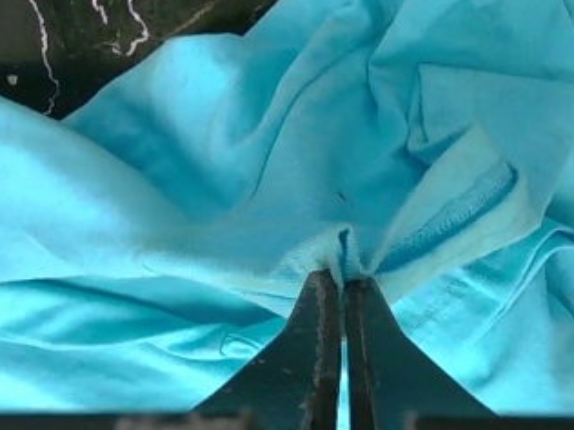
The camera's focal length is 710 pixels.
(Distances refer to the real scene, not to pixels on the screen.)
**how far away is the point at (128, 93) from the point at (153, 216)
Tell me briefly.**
Best guess: 50 mm.

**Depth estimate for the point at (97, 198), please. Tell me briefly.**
Close to 260 mm.

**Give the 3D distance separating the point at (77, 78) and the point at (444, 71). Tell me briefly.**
It comes to 162 mm.

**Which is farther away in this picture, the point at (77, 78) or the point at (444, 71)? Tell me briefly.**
The point at (77, 78), I'd say.

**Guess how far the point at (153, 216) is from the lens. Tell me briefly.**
Approximately 256 mm.

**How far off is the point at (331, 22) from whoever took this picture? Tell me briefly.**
Close to 233 mm.

